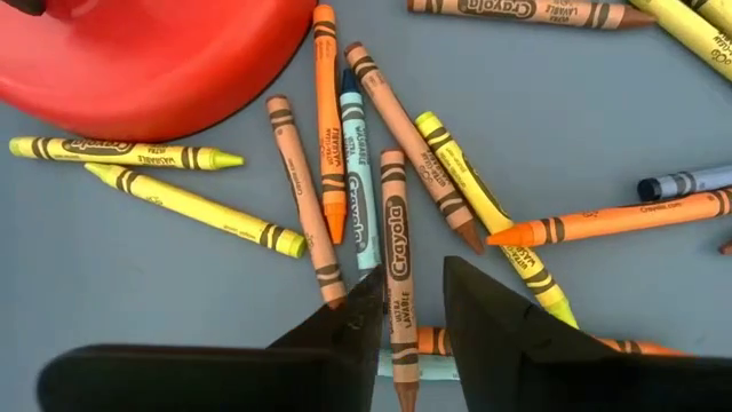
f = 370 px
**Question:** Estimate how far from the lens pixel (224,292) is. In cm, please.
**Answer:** Around 13.6 centimeters

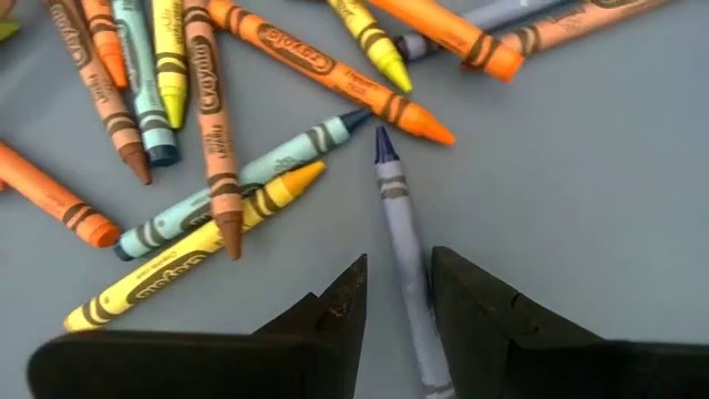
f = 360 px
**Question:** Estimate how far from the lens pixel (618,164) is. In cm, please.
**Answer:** Around 11.0 centimeters

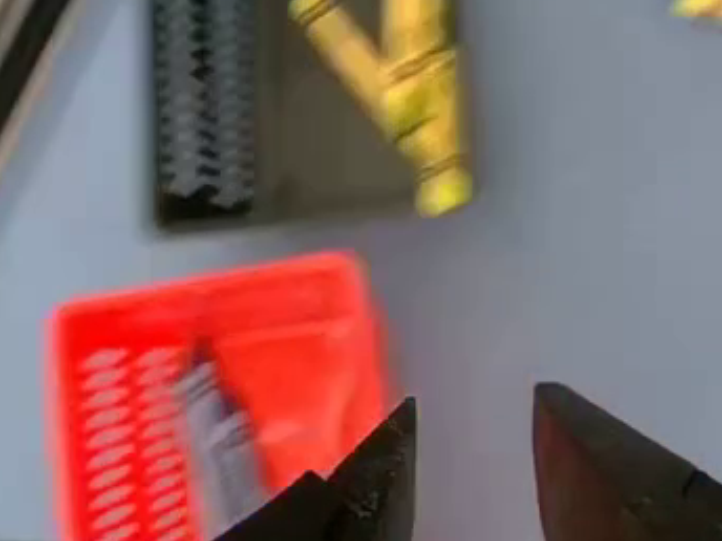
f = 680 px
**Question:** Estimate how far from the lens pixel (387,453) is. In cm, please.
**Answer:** Around 7.8 centimeters

